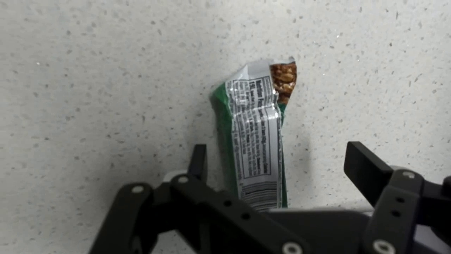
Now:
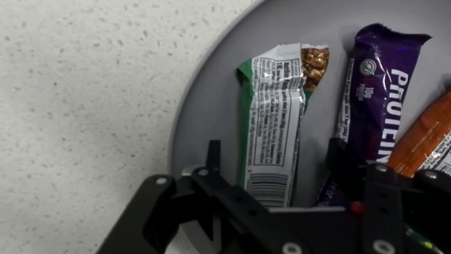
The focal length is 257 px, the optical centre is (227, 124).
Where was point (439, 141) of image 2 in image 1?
out of view
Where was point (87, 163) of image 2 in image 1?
out of view
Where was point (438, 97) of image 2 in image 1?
out of view
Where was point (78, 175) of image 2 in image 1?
out of view
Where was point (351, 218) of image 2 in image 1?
on the gripper
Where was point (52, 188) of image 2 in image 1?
out of view
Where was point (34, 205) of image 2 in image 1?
out of view
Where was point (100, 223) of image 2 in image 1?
out of view
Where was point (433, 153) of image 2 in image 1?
out of view
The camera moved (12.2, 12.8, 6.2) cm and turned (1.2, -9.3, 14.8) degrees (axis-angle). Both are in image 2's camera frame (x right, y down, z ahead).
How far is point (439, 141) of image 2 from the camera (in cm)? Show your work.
Match in image 1: out of view, so can't triangulate
Depth by eye ≈ 17.2 cm
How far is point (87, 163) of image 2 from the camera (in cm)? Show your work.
Match in image 1: out of view, so can't triangulate
Depth by eye ≈ 17.8 cm
